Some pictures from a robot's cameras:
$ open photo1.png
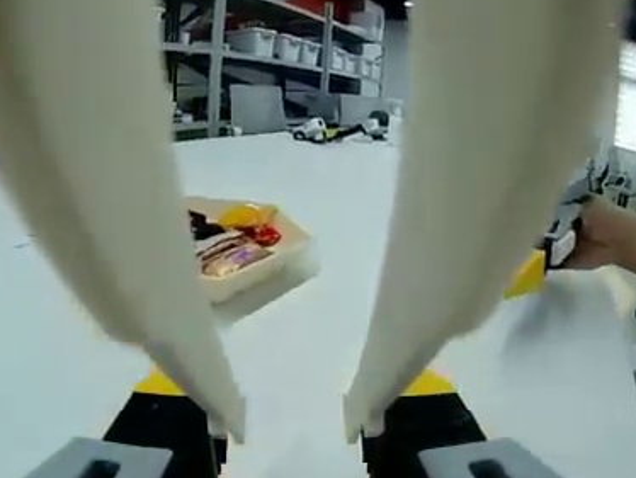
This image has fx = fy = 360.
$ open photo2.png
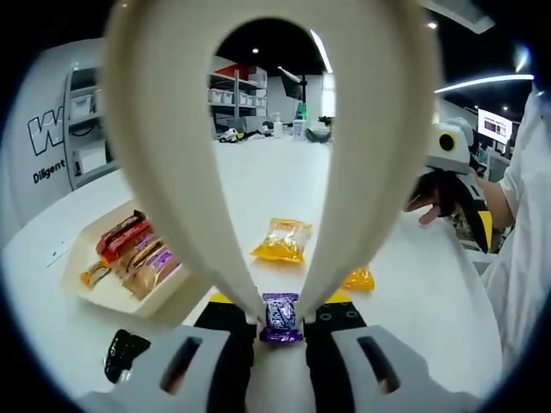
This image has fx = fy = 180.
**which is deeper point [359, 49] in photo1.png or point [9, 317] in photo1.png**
Point [359, 49] in photo1.png

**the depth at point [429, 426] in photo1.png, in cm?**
7.2 centimeters

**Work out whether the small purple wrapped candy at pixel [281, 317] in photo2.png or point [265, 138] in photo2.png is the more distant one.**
Point [265, 138] in photo2.png

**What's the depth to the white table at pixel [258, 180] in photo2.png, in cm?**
38.4 centimeters

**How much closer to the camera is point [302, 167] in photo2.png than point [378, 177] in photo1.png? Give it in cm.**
29.4 centimeters

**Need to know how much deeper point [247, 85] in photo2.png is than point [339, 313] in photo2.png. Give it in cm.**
316.0 centimeters

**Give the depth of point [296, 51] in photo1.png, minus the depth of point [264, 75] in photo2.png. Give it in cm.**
-65.1 centimeters

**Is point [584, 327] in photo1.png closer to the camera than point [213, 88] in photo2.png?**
Yes

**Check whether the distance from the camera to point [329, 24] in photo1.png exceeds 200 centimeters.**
Yes

